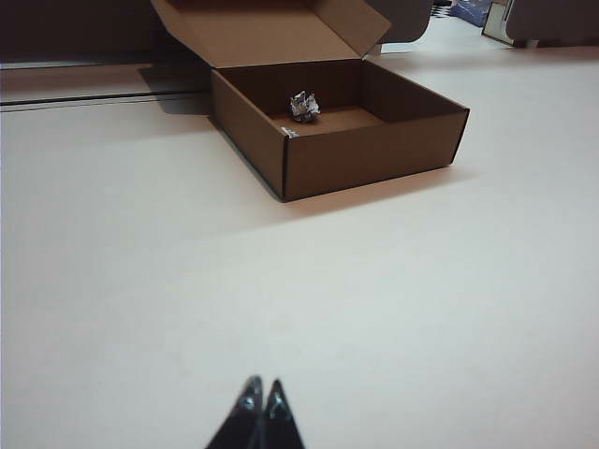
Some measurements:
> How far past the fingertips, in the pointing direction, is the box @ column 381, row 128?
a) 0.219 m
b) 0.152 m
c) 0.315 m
c
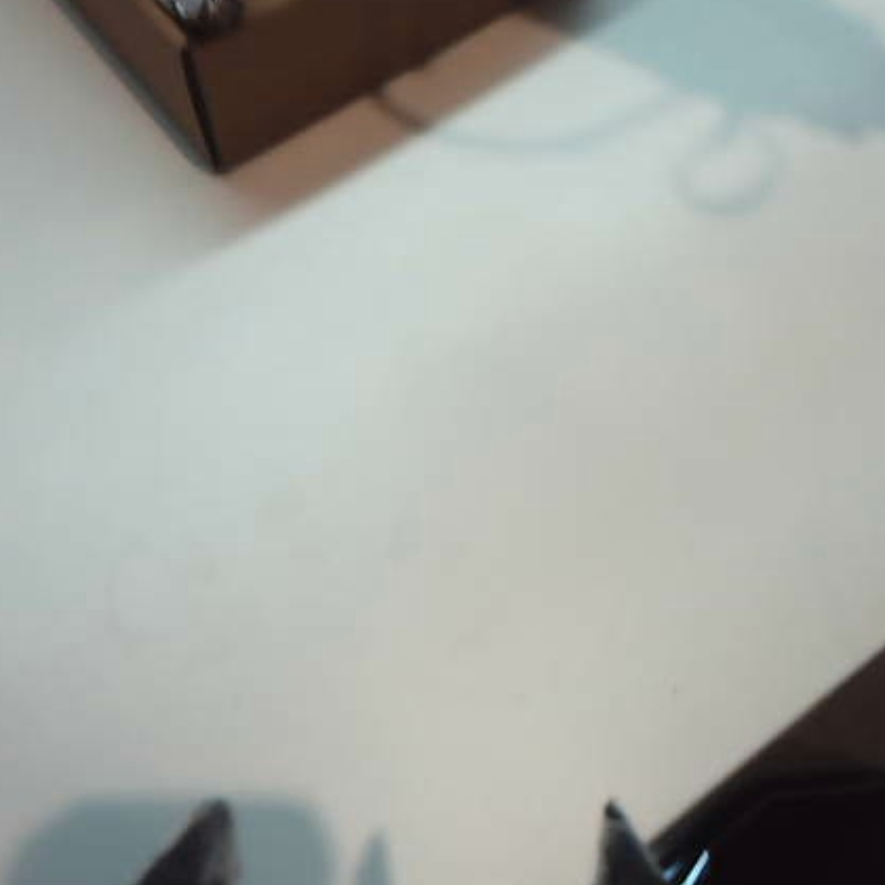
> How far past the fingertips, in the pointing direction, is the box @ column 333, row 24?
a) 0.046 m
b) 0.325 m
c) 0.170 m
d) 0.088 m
b
